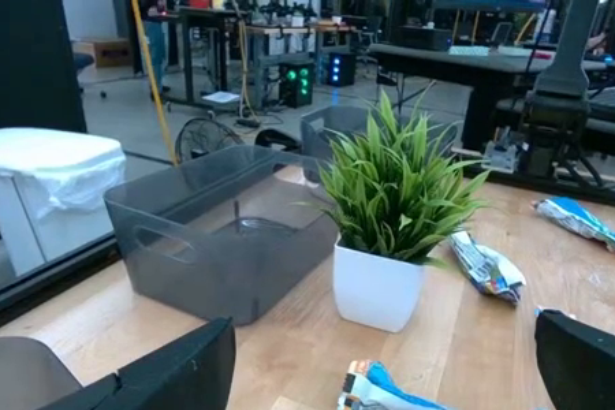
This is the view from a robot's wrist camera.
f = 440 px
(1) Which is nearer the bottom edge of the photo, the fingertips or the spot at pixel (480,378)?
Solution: The spot at pixel (480,378).
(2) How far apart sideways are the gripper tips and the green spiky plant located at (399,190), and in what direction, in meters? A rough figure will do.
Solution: Right 0.03 meters.
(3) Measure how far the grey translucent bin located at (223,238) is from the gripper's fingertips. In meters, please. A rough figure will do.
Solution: 0.20 meters.
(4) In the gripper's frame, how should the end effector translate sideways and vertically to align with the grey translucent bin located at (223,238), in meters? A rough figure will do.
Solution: Left 0.09 meters and down 0.04 meters.
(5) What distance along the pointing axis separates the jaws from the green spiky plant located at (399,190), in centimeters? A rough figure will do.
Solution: 19 centimeters.
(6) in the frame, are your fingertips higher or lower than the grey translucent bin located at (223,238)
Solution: Lower.
